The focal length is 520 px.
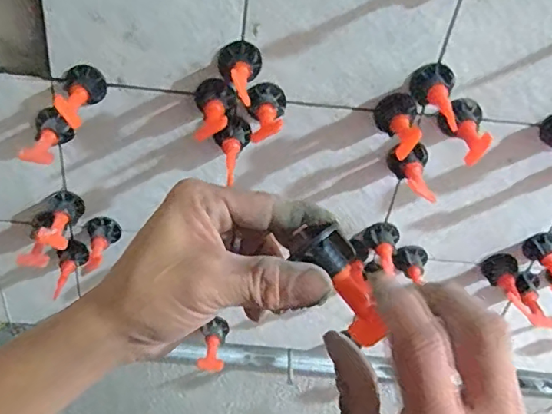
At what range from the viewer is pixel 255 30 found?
38.8 centimetres

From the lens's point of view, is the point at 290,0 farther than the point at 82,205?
No

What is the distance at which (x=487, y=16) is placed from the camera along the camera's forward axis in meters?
0.391

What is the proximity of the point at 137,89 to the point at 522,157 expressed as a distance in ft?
1.061

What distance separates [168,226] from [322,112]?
221 millimetres

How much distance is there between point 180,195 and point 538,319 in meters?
0.397

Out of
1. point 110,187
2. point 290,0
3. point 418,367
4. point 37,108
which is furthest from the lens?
point 110,187

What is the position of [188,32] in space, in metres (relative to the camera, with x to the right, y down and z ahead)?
(-0.065, -0.129, 0.387)

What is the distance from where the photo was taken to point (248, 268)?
0.243m

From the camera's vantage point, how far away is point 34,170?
1.486 ft

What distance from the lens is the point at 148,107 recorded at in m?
0.423

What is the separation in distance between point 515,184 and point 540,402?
0.384 metres

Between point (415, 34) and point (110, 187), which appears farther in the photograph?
point (110, 187)

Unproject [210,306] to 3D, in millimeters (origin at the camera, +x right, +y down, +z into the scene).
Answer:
(-30, 46, 241)

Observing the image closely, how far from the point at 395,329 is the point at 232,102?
0.255 meters

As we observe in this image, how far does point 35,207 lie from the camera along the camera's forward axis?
18.77 inches

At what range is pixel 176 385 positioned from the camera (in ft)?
2.244

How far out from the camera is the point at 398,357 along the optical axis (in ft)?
0.694

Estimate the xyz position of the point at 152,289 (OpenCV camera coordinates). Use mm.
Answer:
(-57, 38, 238)

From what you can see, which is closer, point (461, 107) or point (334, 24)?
point (334, 24)

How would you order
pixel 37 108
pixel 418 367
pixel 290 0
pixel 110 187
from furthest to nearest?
1. pixel 110 187
2. pixel 37 108
3. pixel 290 0
4. pixel 418 367

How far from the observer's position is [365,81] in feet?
1.371

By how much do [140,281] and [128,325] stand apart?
22 mm
